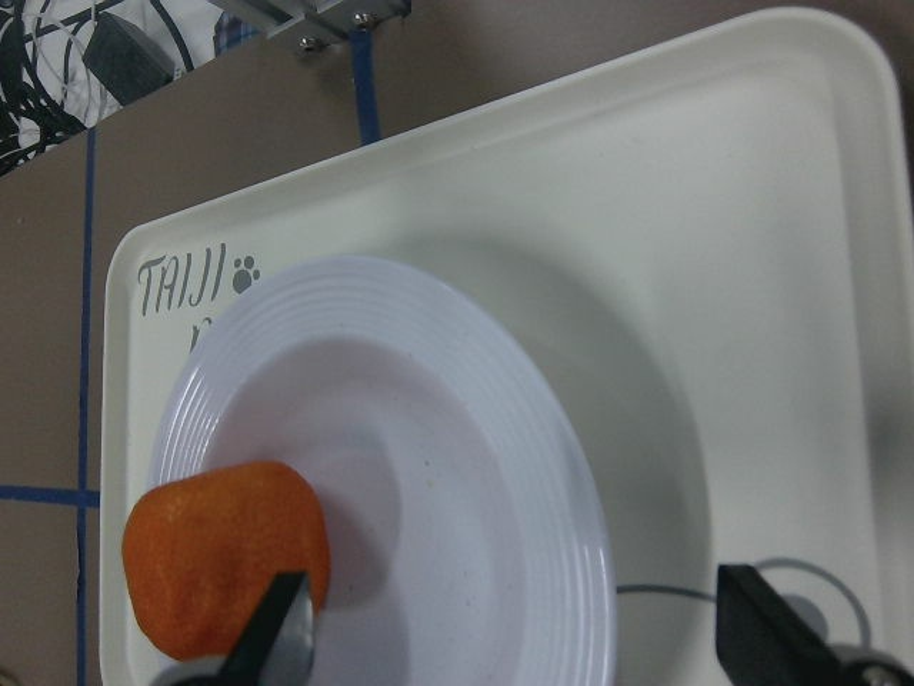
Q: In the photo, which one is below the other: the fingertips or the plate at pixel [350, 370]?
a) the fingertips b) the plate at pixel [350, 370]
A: a
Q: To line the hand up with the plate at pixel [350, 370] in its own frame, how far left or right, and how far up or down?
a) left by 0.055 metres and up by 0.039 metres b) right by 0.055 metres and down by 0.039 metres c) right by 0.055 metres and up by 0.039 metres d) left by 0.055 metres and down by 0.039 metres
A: a
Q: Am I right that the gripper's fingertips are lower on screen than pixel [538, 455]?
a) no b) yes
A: b
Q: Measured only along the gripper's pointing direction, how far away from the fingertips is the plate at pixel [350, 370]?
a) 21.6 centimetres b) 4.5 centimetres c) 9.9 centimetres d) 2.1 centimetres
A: c
